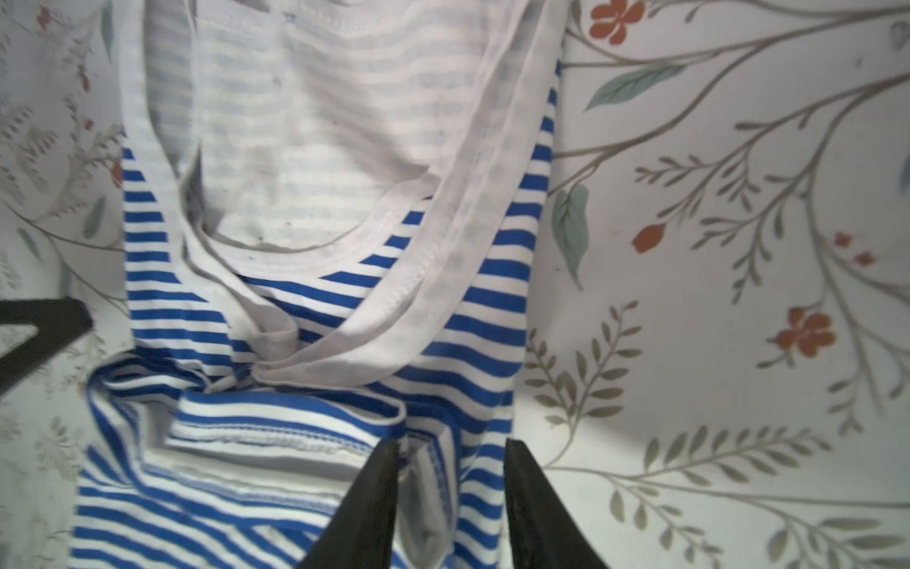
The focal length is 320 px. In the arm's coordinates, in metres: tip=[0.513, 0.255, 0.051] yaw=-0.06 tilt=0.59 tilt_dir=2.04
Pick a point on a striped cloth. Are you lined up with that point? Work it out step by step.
Striped cloth: at (222, 465)
Going straight down, the gripper lands at: (471, 431)
Error right in the image ≈ -0.090 m
Error up in the image ≈ -0.015 m
Image right, in the arm's axes = (cos(yaw), sin(yaw)) = (cos(-0.06), sin(-0.06)) = (0.998, -0.060)
Image up, in the arm's axes = (-sin(yaw), cos(yaw)) = (0.060, 0.998)
Move = error right * image right + error up * image up = -0.090 * (0.998, -0.060) + (-0.015) * (0.060, 0.998) = (-0.091, -0.010) m
New position = tip + move = (0.513, 0.255) + (-0.091, -0.010) = (0.422, 0.245) m
Length of the move = sqrt((-0.091)^2 + (-0.010)^2) = 0.092 m
Lined up (within 0.02 m)? 0.092 >= 0.02, so no
